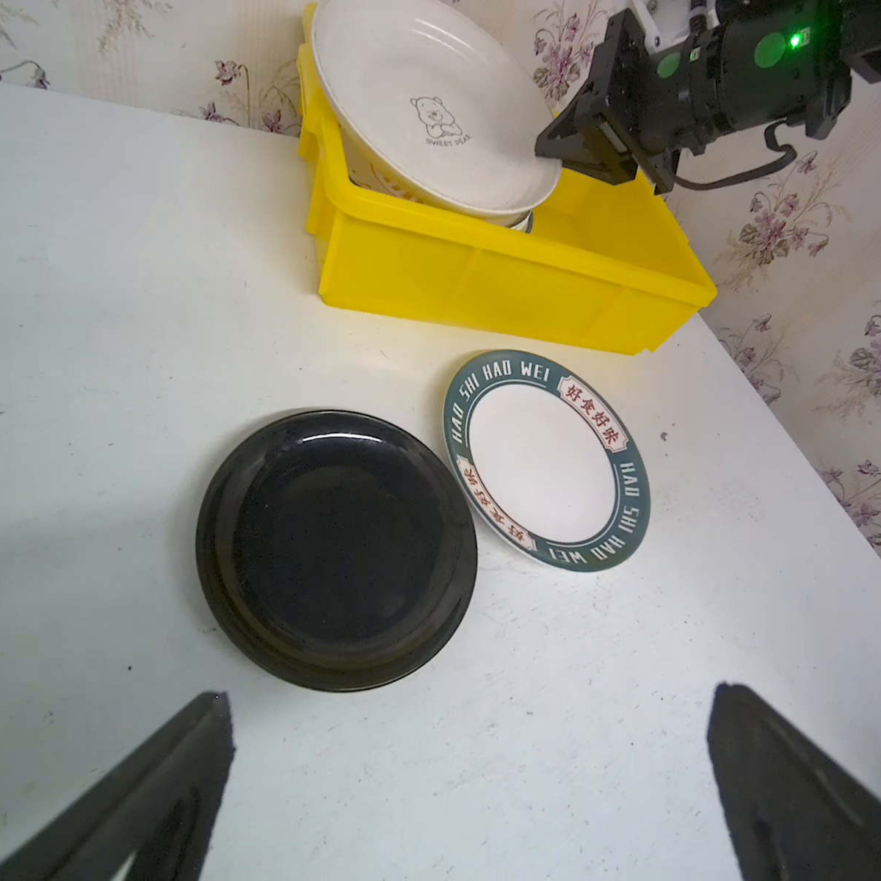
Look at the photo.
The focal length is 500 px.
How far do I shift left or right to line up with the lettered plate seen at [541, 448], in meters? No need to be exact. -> Right 0.06 m.
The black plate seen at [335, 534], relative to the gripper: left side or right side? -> Left.
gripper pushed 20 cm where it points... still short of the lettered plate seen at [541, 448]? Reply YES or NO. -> YES.
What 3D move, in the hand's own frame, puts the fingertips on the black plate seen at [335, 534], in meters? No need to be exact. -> Left 0.08 m; down 0.08 m; forward 0.16 m.
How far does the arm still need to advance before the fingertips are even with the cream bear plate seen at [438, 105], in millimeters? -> About 395 mm.
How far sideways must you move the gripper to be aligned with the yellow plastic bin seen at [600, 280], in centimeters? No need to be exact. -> Right 11 cm.
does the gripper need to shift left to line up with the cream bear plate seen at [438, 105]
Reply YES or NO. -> YES.
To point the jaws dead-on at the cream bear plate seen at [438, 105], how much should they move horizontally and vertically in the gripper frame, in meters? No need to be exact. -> Left 0.02 m; up 0.13 m.
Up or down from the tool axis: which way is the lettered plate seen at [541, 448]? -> Down.
